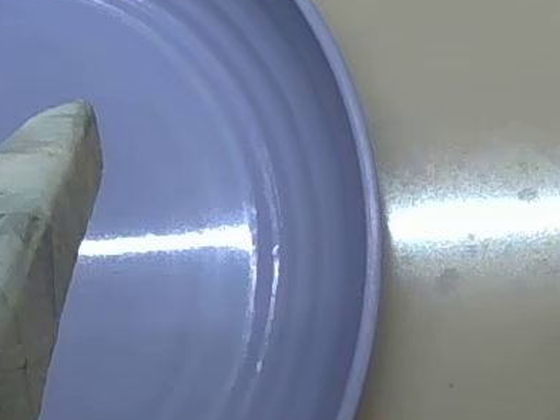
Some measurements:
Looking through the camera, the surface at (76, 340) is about 7.9 in away.
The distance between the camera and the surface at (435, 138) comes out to 7.9 in.
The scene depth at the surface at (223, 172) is 7.9 in.
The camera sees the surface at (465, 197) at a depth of 7.8 in.
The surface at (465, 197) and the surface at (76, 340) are 3.5 in apart.
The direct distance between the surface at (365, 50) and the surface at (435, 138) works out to 1.0 in.
